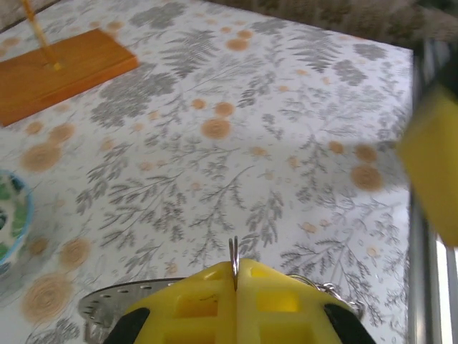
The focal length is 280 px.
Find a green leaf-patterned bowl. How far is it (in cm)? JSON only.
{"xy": [16, 204], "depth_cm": 26.9}
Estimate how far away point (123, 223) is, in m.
0.29
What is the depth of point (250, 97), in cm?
42.2
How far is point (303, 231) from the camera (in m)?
0.30
